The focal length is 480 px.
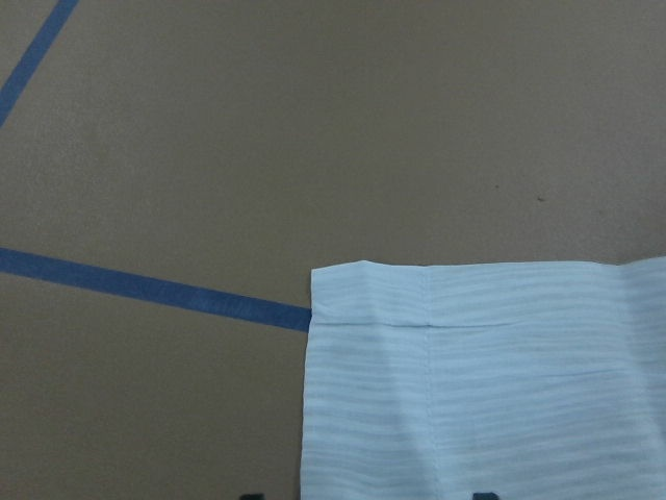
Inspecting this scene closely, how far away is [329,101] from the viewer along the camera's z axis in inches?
9.52

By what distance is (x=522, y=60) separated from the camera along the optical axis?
0.263m

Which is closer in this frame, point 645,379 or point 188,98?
point 645,379

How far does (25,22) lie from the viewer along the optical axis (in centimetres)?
25.1

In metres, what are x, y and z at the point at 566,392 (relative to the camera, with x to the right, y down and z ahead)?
(0.089, 0.053, 0.185)

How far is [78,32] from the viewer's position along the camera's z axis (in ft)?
0.822

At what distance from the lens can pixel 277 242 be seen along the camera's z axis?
8.13 inches

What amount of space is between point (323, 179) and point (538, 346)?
115mm

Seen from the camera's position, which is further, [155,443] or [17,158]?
[17,158]

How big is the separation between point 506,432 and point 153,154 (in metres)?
0.188

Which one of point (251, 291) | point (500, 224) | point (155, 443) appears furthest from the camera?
point (500, 224)

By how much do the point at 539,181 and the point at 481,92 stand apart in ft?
0.191

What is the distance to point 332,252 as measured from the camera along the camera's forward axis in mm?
206

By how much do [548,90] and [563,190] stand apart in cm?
6.3

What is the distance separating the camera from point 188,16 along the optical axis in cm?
26.1

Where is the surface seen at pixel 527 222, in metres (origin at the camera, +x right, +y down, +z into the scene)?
(0.088, -0.014, 0.219)

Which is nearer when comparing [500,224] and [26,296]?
[26,296]

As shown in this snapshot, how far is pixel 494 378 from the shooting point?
186mm

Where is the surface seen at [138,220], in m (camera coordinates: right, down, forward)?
(-0.083, -0.014, 0.207)

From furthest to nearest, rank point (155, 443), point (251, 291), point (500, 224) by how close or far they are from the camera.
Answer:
point (500, 224) → point (251, 291) → point (155, 443)

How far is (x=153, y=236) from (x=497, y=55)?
203 millimetres

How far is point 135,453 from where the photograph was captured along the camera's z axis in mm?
168

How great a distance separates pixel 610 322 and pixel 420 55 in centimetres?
16.2
